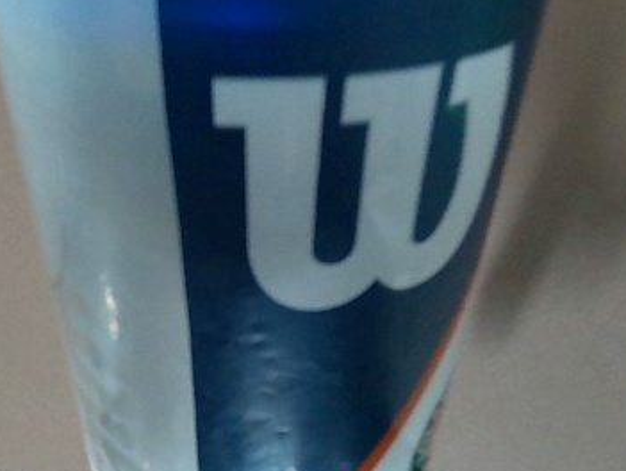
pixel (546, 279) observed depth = 16.5 cm
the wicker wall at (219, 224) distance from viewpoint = can't see any wicker wall
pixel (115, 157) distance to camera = 8.1 cm
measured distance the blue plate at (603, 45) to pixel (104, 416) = not visible
